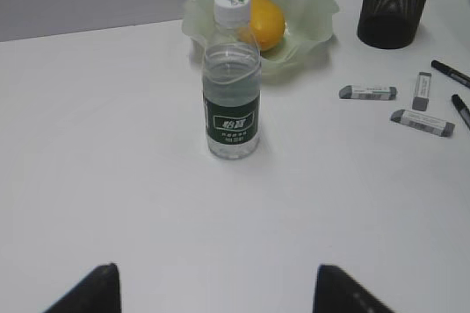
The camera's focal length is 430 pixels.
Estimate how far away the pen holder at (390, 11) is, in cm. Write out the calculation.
Physical span ≈ 7.7 cm
Edge pixels: (361, 8), (419, 20)
Apparent span = √((419 − 361)² + (20 − 8)²) = 59 px
Distance from the camera = focal length × physical span ÷ apparent span = 430 × 7.7 ÷ 59 = 56.1 cm
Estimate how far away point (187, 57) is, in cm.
62.0
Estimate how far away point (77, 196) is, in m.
0.459
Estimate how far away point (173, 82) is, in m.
0.582
